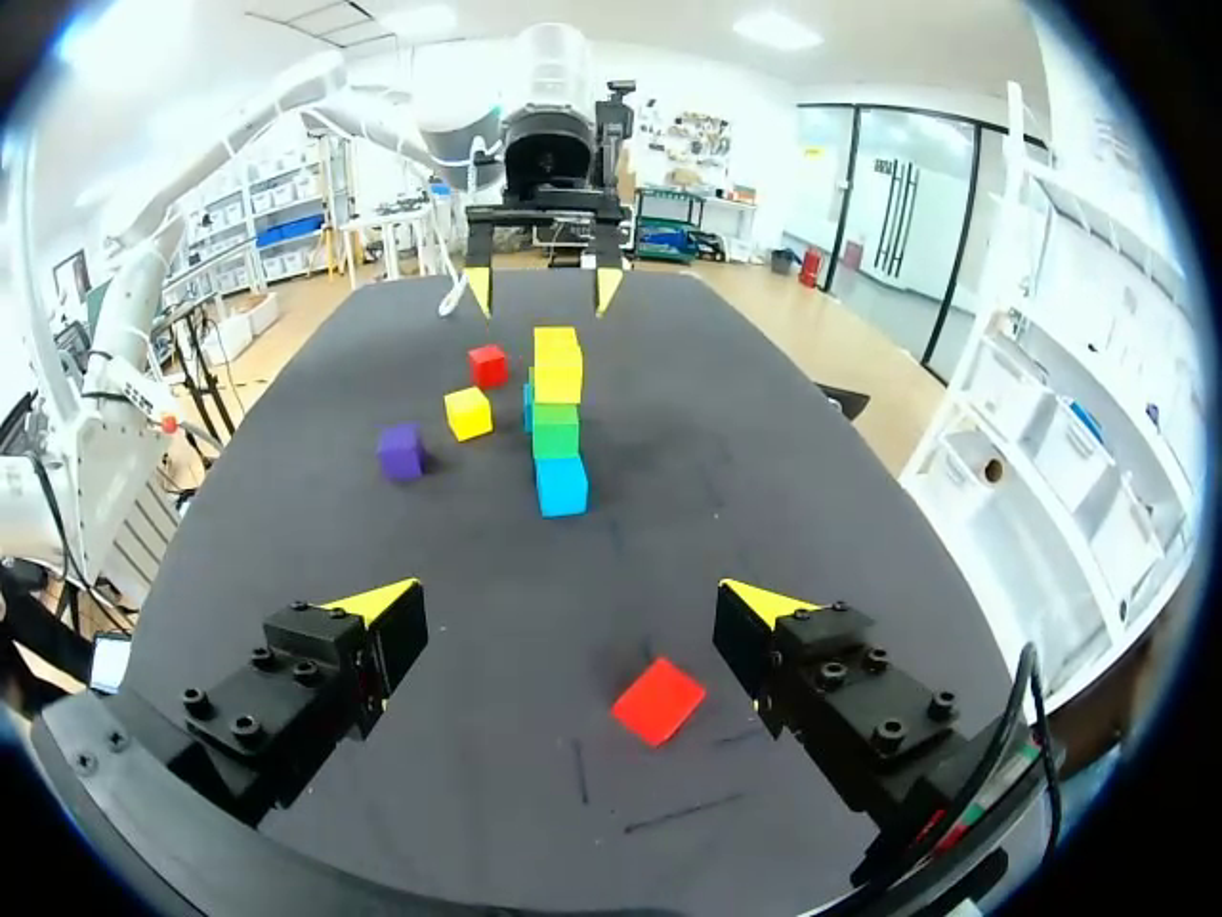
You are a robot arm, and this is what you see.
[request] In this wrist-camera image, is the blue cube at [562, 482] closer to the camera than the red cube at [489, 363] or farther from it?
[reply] closer
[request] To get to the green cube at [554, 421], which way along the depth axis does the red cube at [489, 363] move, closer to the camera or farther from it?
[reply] closer
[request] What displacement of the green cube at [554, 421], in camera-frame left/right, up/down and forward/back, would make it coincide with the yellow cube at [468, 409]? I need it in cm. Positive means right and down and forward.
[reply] [-7.4, -1.3, 5.6]
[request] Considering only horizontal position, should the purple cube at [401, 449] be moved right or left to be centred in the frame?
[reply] right
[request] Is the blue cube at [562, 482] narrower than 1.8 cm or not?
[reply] no
